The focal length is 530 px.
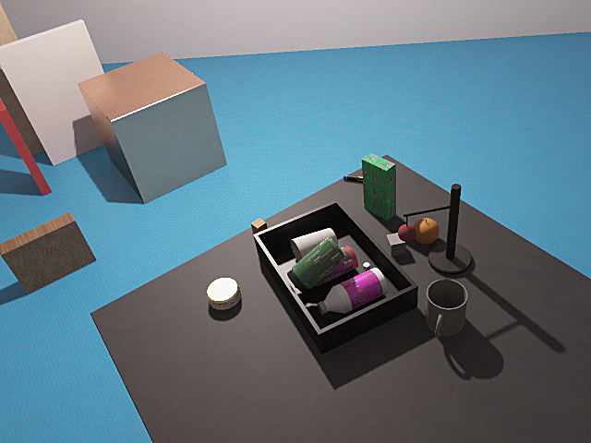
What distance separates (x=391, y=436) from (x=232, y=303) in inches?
19.66

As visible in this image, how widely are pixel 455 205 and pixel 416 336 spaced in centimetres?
31.5

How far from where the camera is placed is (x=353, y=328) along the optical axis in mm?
1197

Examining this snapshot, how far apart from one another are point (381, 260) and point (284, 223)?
28.3cm

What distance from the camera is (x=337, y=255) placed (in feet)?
4.07

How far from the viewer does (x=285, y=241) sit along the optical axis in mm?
1477

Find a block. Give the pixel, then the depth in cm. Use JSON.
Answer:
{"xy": [395, 245], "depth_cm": 137.6}

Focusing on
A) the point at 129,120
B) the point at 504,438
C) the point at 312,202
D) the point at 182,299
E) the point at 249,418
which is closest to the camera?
the point at 504,438

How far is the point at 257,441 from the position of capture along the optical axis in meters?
1.07

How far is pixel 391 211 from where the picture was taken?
1.50 metres

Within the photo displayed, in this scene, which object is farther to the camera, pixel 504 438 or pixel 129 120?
pixel 129 120

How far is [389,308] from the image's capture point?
121.7 cm

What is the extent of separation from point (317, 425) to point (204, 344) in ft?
1.12

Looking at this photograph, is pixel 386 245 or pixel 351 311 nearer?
pixel 351 311

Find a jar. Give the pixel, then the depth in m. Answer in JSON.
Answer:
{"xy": [316, 265], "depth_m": 1.242}

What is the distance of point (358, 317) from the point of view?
118.1 centimetres

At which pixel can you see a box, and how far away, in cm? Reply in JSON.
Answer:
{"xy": [379, 185], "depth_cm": 144.2}

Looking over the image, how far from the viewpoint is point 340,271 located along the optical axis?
1.33 metres

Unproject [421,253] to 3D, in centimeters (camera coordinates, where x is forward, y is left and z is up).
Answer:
(139.4, -33.2, -8.4)

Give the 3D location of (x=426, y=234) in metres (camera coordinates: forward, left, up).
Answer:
(1.375, -0.340, -0.035)

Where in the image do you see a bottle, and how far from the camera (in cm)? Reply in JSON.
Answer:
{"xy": [355, 293], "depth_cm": 123.9}
